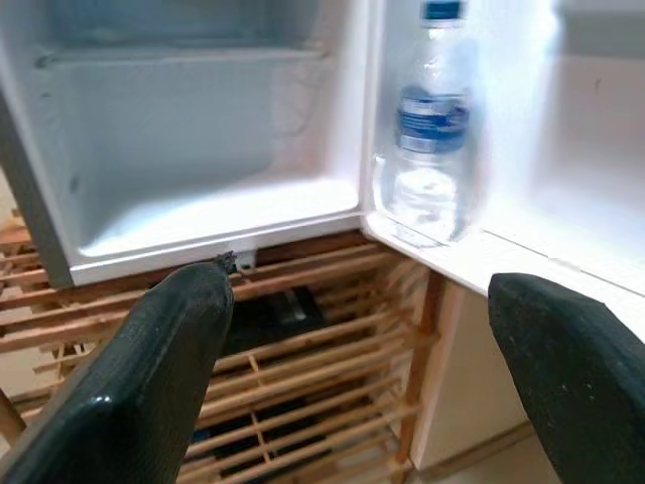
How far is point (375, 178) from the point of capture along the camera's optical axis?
1.249 ft

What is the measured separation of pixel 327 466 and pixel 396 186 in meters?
0.714

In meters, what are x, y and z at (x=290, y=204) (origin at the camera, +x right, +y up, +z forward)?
(-0.045, 0.047, 0.529)

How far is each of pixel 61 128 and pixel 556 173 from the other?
0.488 meters

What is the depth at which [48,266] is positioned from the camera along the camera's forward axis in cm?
40.3

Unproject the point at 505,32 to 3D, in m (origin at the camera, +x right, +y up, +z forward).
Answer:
(0.136, 0.157, 0.309)

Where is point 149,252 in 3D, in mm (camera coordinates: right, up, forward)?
(-192, -13, 446)

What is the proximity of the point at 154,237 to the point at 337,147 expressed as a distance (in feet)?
0.850

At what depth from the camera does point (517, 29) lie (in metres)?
0.303

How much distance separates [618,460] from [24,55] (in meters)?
0.502

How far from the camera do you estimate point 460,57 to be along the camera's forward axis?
0.315 meters

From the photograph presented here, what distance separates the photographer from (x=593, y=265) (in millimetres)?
311

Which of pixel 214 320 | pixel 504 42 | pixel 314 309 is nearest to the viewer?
pixel 214 320

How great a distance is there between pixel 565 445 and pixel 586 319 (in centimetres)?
2.3

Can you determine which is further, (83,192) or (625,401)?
(83,192)

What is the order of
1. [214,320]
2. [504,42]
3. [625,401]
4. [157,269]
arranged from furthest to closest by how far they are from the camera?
[157,269] > [504,42] > [214,320] > [625,401]

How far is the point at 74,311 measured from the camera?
413 millimetres

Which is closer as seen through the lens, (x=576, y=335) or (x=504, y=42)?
(x=576, y=335)

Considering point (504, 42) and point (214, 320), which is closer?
point (214, 320)

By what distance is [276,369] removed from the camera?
0.581 metres

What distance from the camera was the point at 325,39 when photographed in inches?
20.07

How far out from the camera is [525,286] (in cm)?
8.6
